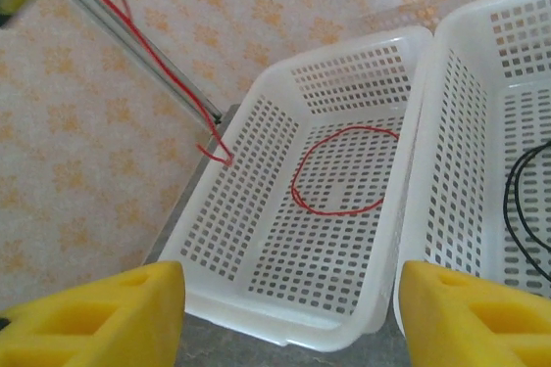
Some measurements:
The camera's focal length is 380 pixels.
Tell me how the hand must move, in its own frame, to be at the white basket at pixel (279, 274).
left 1.4 cm, down 26.8 cm, forward 26.0 cm
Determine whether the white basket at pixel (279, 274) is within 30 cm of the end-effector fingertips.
no
